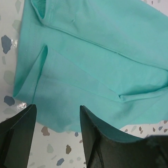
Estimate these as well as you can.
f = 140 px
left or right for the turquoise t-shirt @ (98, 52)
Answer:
right
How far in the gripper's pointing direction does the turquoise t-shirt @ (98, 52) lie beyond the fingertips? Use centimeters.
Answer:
11.5cm
